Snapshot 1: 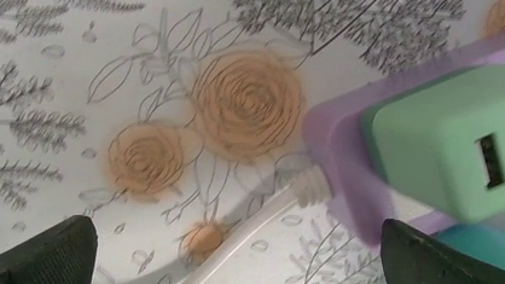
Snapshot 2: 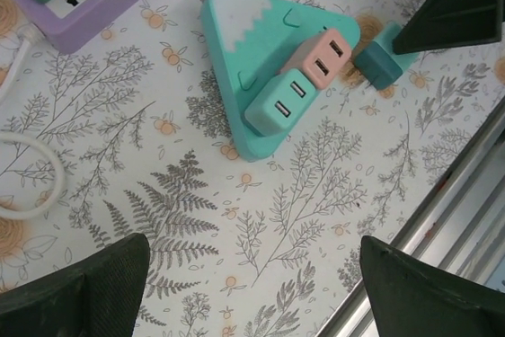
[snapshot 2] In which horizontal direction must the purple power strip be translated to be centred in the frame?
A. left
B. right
B. right
